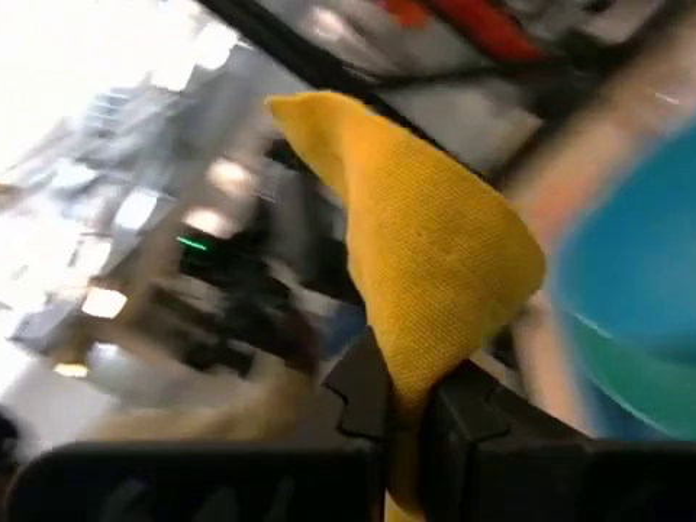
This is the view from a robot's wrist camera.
(1) How far from pixel (413,464) is pixel (677,403) (cm)?
Solution: About 19.6 cm.
(2) Depth reading at pixel (257,22) (cm)?
Solution: About 52.4 cm.
(3) what depth is pixel (528,271) at
I need it in cm.
Solution: About 8.8 cm.
(4) how far is it pixel (257,22) to pixel (541,164)
I need it in cm.
Solution: About 35.4 cm.
(5) distance from camera to pixel (608,195) (cm)?
Solution: About 28.8 cm.
(6) Can you tell how far pixel (677,403) is from the camera (cm)?
Solution: About 21.6 cm.
(7) What's the length of the vector from pixel (528,271) to pixel (608,195) (cm)?
Solution: About 24.1 cm.
(8) distance from camera to pixel (541,164) (cm)?
Solution: About 51.9 cm.
